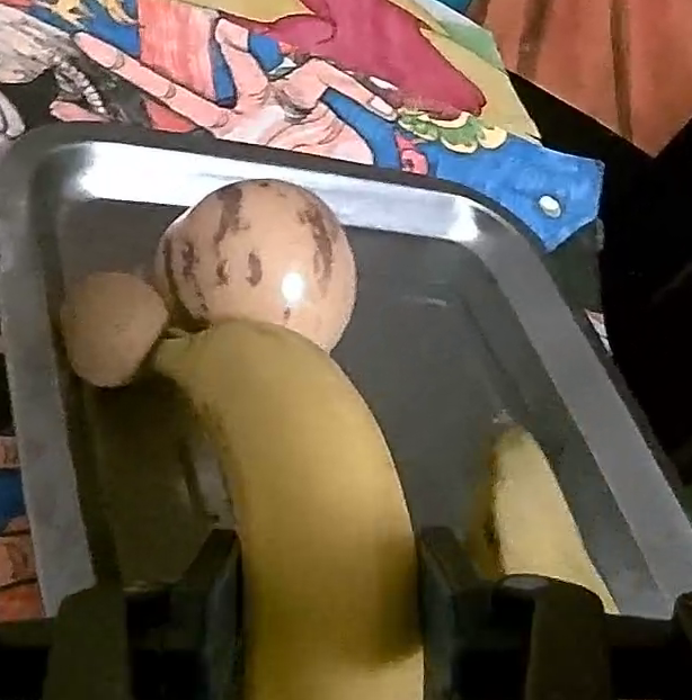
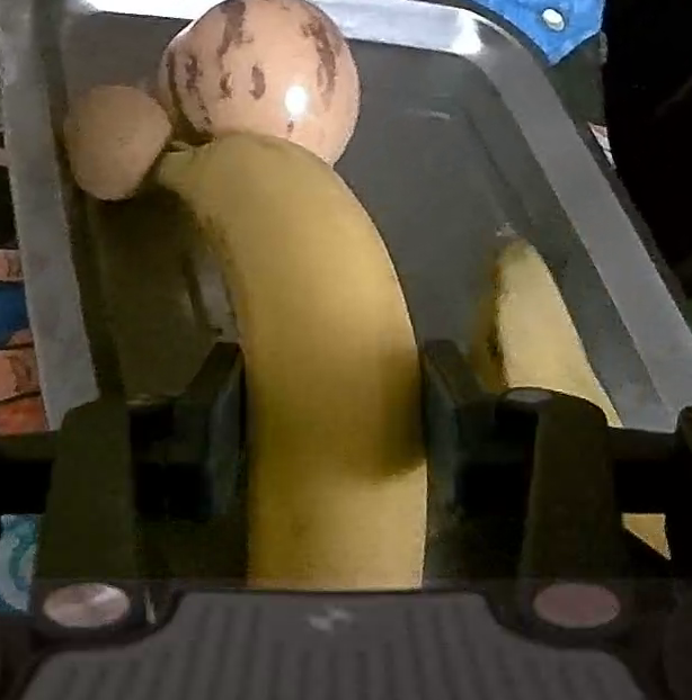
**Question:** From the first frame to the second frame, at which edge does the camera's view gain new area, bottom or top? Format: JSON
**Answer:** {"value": "bottom"}

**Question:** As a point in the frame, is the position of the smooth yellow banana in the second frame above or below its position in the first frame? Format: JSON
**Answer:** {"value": "above"}

